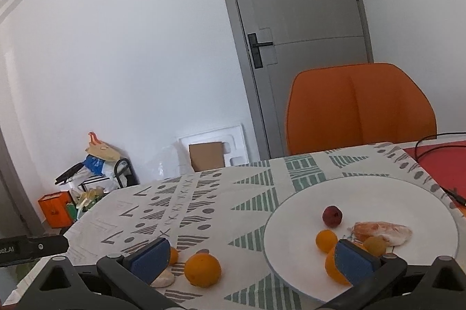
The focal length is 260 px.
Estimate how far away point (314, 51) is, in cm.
144.7
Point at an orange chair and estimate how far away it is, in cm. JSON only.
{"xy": [361, 106], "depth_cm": 70.9}
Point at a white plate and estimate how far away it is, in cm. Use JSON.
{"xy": [398, 199], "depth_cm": 27.4}
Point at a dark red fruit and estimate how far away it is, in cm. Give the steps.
Position in the image: (332, 217)
Edges: (324, 224), (339, 209)
Size in pixels = sqrt((339 - 324)^2 + (224 - 209)^2) = 21 px
Actual size ≈ 2.4 cm
Distance from the camera = focal length * actual size / size in pixels = 260 * 2.4 / 21 = 29.7 cm
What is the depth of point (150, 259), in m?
0.107
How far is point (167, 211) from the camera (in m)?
0.422
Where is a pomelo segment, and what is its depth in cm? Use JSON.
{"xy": [381, 232], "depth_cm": 23.8}
